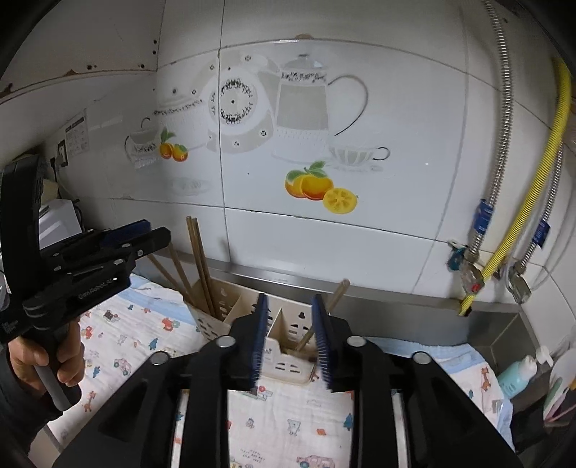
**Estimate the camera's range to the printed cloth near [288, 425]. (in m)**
0.251

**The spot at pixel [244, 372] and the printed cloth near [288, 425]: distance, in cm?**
29.0

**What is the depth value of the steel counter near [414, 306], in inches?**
12.7

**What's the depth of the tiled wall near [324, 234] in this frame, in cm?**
32.4

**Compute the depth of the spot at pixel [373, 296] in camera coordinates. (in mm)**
338

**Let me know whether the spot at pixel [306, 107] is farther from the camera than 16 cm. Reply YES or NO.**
YES.

